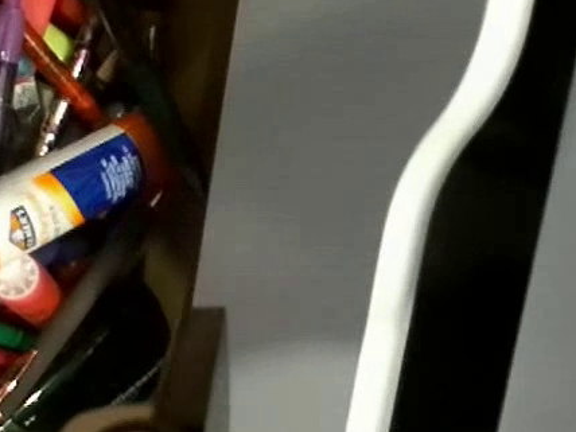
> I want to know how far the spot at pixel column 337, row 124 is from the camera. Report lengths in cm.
27.4 cm
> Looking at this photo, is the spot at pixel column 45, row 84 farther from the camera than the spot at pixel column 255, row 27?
Yes
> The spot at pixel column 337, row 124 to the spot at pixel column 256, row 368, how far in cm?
8.0 cm
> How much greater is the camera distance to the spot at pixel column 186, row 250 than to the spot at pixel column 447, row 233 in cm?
7.2 cm
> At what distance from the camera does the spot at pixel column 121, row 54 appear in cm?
36.4 cm
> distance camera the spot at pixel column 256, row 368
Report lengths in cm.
30.0 cm
